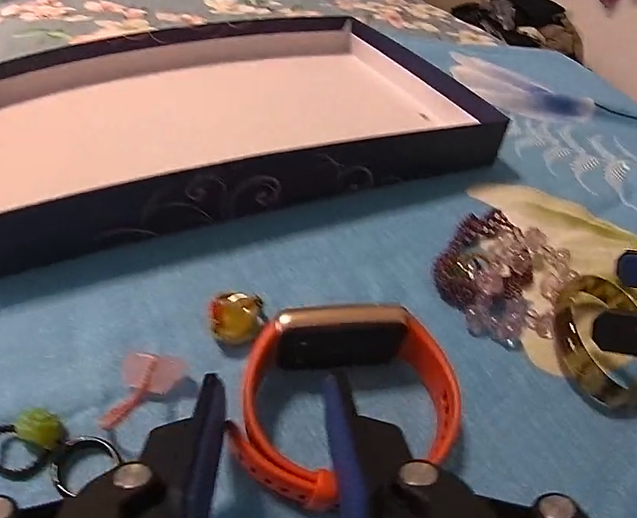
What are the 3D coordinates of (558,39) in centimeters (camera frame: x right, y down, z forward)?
(89.7, -79.6, 140.6)

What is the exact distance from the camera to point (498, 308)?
184mm

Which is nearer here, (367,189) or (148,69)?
(367,189)

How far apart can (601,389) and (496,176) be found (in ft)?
0.483

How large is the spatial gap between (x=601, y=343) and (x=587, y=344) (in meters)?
0.013

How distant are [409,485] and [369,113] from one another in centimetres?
25.6

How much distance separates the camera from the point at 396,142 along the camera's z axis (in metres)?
0.218

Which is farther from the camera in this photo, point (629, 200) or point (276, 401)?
point (629, 200)

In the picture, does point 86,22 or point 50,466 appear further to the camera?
point 86,22

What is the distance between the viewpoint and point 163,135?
24.4 cm

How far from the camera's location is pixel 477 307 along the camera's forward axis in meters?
0.176

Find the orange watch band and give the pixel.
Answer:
[434, 379]

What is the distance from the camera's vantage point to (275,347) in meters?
0.145

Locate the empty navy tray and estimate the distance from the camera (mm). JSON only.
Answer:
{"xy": [87, 236], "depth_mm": 169}

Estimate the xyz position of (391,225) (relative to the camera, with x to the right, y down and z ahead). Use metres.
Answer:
(0.034, -0.015, 0.214)

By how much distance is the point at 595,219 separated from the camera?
24.5cm

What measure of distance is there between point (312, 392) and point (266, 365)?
0.058ft

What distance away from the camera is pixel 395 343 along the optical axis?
14.9 cm

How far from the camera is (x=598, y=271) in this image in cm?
21.2
